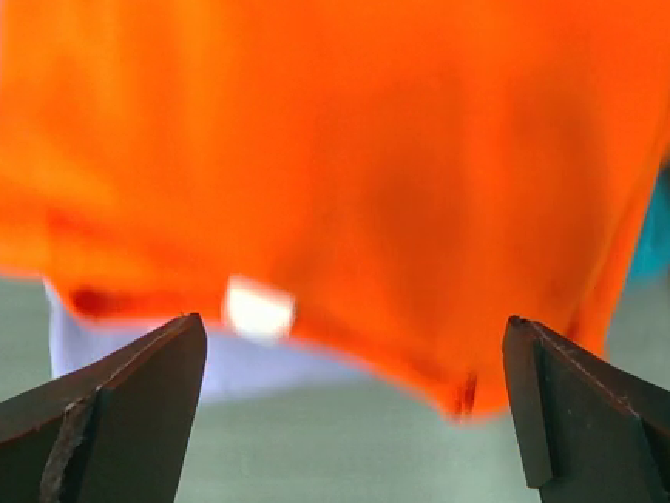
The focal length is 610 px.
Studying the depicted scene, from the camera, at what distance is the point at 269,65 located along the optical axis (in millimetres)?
179

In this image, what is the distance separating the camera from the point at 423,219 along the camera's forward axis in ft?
0.592

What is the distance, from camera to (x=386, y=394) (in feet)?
0.850

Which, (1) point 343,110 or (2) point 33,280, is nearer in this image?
(1) point 343,110

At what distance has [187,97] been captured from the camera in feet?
0.610

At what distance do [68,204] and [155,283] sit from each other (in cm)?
3.9

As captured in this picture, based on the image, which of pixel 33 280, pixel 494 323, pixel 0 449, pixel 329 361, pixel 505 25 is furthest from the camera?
pixel 33 280

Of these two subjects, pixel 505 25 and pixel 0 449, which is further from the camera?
pixel 505 25

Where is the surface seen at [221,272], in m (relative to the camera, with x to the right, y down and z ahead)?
(-0.038, 0.007, 0.207)

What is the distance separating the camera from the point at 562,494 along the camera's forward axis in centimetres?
11.1

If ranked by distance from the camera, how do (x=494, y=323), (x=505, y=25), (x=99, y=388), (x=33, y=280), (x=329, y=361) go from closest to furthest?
(x=99, y=388) < (x=505, y=25) < (x=494, y=323) < (x=329, y=361) < (x=33, y=280)

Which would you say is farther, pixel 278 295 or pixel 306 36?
pixel 278 295

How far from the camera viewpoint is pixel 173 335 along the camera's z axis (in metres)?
0.131

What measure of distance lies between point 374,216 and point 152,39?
8.8cm

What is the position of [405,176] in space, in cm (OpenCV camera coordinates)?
(2.1, -2.2, 17.8)

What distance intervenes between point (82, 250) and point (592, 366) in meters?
0.180

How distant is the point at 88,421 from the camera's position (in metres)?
0.091

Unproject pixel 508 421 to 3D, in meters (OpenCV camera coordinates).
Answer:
(0.071, 0.070, 0.243)

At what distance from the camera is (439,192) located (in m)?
0.177

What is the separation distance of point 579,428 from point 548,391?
19 millimetres

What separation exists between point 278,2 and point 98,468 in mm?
136

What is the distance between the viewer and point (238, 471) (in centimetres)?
28.1
